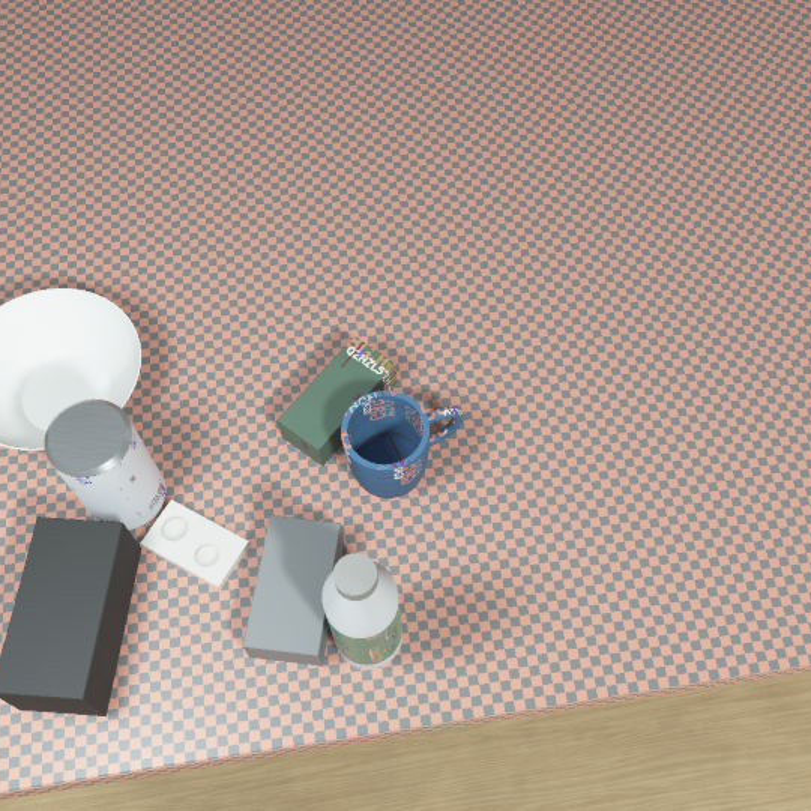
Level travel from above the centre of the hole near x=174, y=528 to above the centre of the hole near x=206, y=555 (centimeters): 4
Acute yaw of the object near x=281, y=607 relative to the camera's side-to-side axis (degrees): 82
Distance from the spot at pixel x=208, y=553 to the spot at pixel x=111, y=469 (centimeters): 13
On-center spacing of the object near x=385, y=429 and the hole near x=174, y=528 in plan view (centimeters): 19
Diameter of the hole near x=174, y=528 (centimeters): 2
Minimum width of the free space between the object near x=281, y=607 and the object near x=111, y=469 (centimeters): 10
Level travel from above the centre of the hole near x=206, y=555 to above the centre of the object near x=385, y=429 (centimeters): 17
